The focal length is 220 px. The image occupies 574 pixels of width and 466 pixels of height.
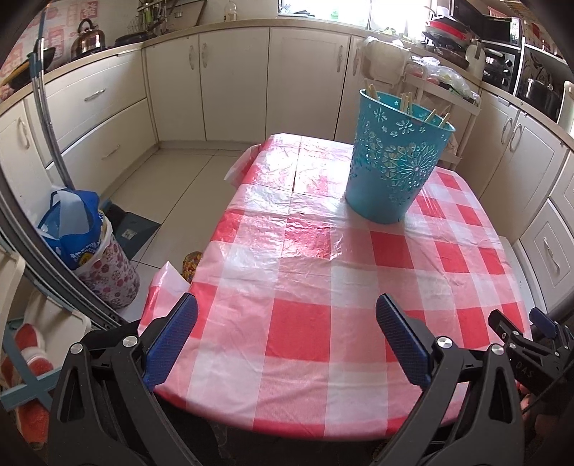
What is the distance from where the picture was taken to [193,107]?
1035 mm

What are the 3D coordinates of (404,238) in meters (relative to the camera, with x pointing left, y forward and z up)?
(-0.166, 0.276, -0.007)

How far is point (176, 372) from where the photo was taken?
142mm

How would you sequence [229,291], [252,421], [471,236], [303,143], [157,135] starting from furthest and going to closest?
[157,135] → [303,143] → [471,236] → [229,291] → [252,421]

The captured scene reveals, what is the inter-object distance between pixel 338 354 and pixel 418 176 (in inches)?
8.70

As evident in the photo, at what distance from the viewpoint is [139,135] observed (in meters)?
1.018

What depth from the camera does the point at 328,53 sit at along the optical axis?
2.474ft

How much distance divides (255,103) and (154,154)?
0.768m

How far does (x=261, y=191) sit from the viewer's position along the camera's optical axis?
0.315 metres

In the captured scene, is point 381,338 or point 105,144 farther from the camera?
point 105,144

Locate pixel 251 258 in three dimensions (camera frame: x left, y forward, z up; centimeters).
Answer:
(3.6, 23.4, -2.7)

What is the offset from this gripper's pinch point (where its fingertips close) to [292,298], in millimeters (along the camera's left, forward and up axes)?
(-8, 77, -27)

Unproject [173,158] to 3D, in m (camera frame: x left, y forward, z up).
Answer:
(0.686, 1.186, 0.464)

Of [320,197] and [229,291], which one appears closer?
[229,291]

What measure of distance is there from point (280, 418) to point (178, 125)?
1.440 m

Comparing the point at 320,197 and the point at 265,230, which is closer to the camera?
the point at 265,230

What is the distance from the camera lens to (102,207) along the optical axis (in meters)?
0.578

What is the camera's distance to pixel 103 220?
45.2 centimetres

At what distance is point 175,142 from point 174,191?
47.9 centimetres

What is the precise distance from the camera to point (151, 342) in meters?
0.070

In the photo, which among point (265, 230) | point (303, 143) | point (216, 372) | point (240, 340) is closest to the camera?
point (216, 372)

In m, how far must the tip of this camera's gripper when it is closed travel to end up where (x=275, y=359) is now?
0.079

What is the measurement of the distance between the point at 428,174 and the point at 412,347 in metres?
0.242

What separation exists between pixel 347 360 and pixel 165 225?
0.884m

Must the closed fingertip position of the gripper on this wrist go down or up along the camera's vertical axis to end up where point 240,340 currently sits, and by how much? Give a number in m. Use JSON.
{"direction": "down", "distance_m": 0.057}

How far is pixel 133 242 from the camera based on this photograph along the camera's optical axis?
750 millimetres

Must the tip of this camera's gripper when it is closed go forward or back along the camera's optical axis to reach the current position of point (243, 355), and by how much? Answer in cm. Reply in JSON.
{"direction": "forward", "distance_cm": 3.3}
